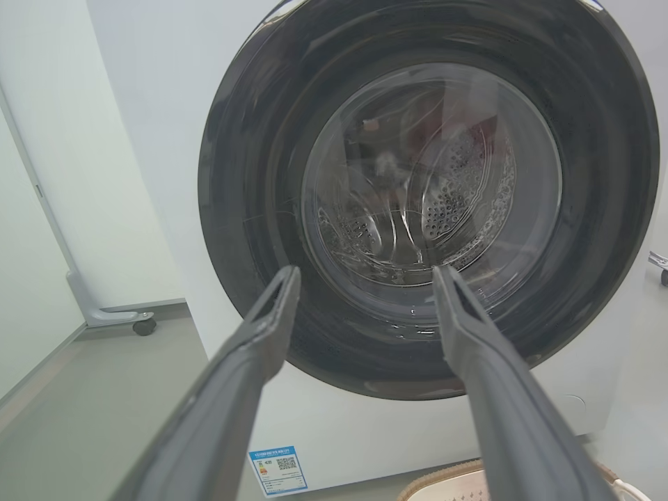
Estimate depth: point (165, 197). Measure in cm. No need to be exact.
37 centimeters
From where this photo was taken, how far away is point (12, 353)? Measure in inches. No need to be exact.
35 inches
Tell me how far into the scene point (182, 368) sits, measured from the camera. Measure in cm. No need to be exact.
98 centimeters
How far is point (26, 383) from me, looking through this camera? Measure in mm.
905 millimeters
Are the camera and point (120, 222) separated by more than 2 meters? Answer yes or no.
no
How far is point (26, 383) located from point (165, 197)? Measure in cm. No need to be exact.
93 centimeters
